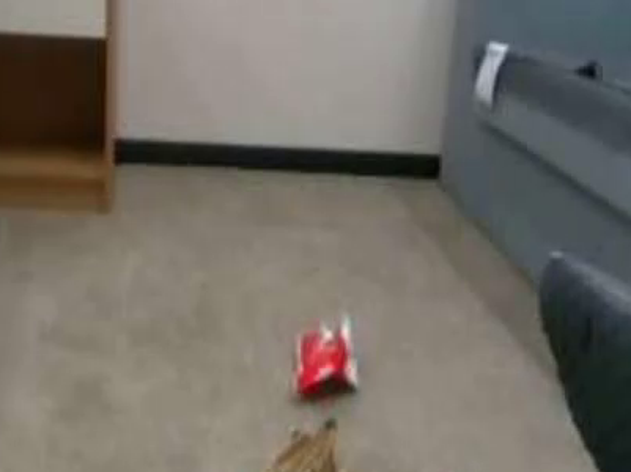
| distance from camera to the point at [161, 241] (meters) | 1.47 |
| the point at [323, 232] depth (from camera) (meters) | 1.63 |
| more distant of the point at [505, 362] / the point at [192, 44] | point at [192, 44] |
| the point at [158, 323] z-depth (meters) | 1.19 |
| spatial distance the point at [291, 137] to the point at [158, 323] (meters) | 0.83 |
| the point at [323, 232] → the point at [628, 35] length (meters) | 0.77 |
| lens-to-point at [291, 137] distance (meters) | 1.95 |
